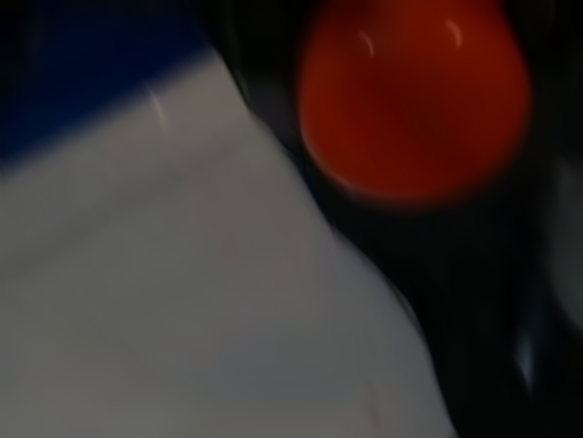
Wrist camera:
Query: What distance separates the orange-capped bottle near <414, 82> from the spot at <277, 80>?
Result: It's about 1.6 cm.
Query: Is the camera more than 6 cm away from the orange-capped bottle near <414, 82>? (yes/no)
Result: Yes
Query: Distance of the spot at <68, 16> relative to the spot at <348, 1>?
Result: Straight line: 85.8 cm.
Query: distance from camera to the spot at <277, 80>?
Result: Somewhere near 8.0 cm.
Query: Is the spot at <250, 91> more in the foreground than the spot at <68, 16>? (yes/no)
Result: Yes
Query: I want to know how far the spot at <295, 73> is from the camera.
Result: About 7.8 cm from the camera.
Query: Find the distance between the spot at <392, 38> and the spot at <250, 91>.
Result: Estimated: 1.8 cm.
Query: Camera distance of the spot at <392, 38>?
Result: Somewhere near 7.1 cm.
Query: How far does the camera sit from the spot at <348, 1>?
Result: 7.5 cm or so.
